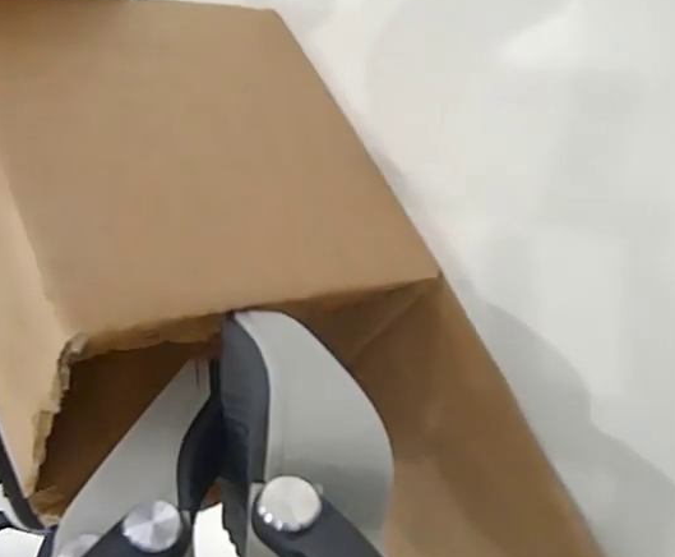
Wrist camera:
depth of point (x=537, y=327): 110 millimetres
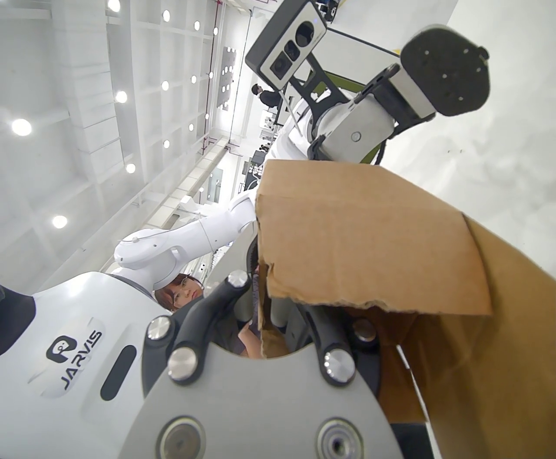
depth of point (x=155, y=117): 5013 millimetres
